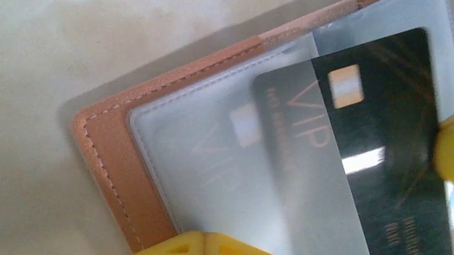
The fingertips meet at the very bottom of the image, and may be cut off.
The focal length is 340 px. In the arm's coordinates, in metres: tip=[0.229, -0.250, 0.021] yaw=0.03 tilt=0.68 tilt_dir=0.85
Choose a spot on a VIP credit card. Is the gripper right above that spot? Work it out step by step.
VIP credit card: pixel (349, 115)
Going straight down, the gripper lands at: (190, 242)
Error right in the image ~ 0.039 m
Error up in the image ~ 0.038 m
Image right, in the arm's axes = (cos(yaw), sin(yaw)) = (cos(0.03), sin(0.03)) = (1.000, 0.030)
Image up, in the arm's axes = (-sin(yaw), cos(yaw)) = (-0.030, 1.000)
Move = error right * image right + error up * image up = 0.039 * (1.000, 0.030) + 0.038 * (-0.030, 1.000) = (0.038, 0.039) m
Target = tip + move = (0.229, -0.250) + (0.038, 0.039) = (0.267, -0.211) m
Length of the move = sqrt(0.038**2 + 0.039**2) = 0.054 m
Lined up (within 0.02 m)? 0.054 >= 0.02, so no
